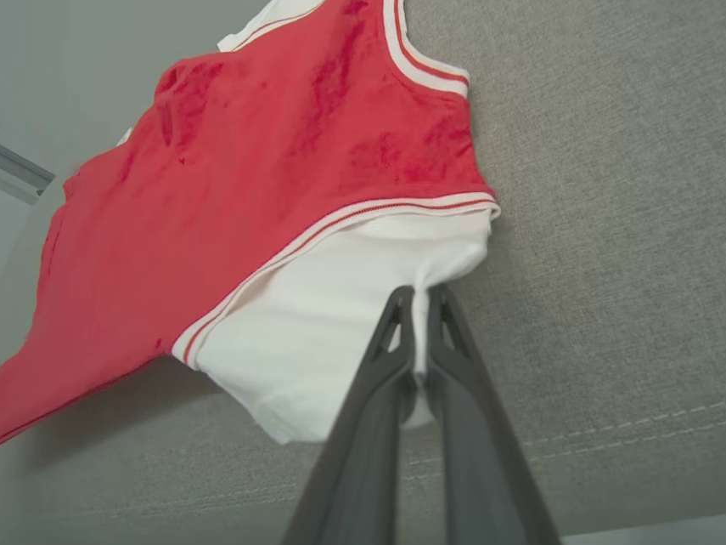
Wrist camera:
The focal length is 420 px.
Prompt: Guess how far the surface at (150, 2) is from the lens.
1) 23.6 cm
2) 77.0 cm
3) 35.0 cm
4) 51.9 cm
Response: 2

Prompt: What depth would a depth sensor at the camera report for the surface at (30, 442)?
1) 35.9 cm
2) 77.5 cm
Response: 1

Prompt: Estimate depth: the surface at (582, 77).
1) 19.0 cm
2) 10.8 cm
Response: 1

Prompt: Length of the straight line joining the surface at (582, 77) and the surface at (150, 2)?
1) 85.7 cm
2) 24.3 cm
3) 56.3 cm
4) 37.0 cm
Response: 1

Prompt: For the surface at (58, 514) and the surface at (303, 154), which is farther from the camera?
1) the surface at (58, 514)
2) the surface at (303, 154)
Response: 1

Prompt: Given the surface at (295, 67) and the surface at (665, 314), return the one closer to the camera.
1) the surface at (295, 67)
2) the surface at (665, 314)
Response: 2

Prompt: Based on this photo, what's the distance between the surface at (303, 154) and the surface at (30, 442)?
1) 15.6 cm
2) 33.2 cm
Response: 2

